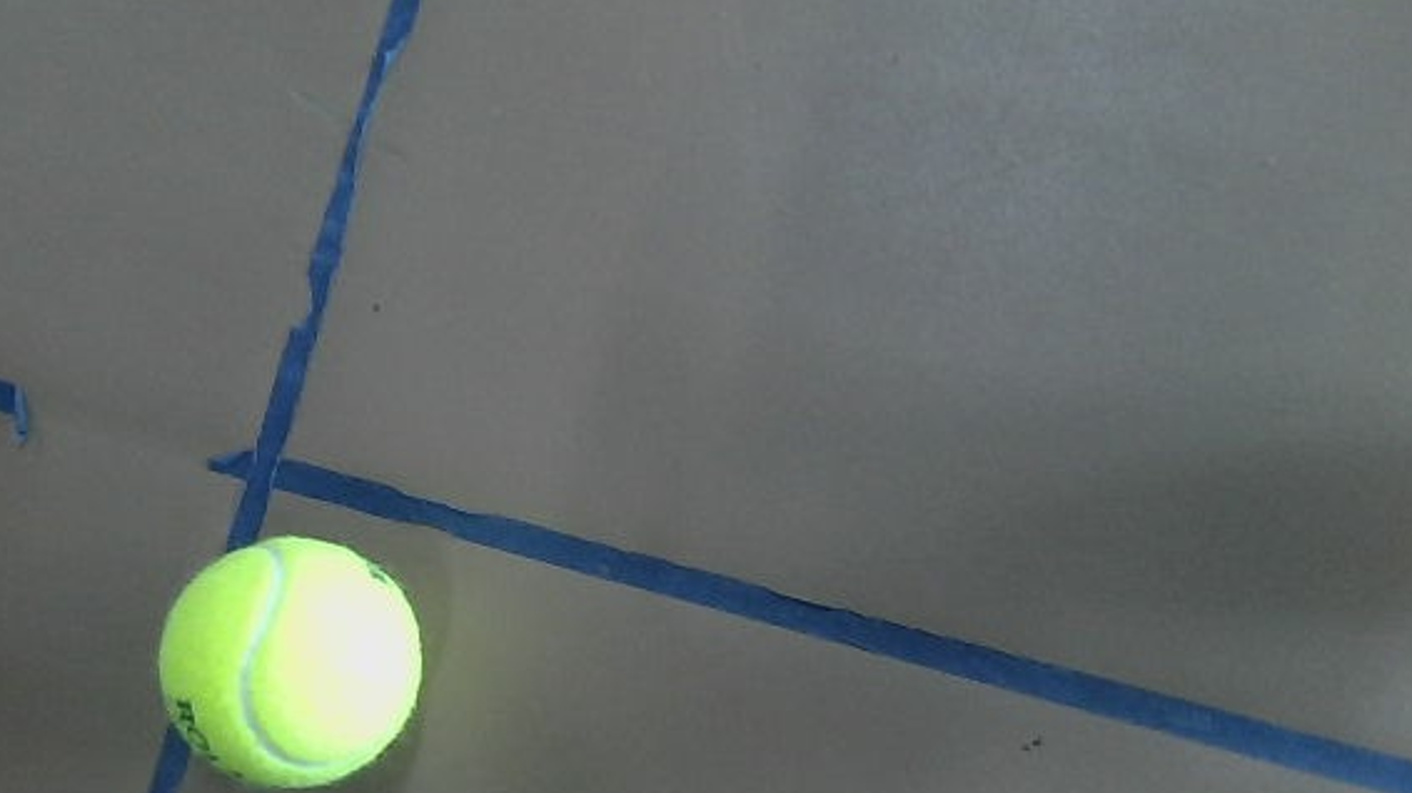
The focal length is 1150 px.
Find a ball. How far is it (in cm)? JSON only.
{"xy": [293, 642], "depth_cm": 29.0}
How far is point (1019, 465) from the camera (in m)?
0.329
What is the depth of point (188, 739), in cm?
30.2
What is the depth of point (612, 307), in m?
0.352
